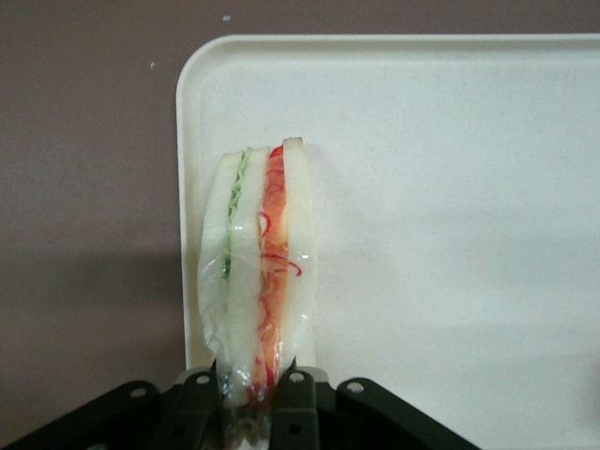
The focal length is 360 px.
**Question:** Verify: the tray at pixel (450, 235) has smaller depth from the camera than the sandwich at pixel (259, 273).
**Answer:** nope

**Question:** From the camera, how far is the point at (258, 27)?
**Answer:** Around 0.216 meters.

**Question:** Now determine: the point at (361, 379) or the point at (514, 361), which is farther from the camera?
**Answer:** Looks like the point at (514, 361).

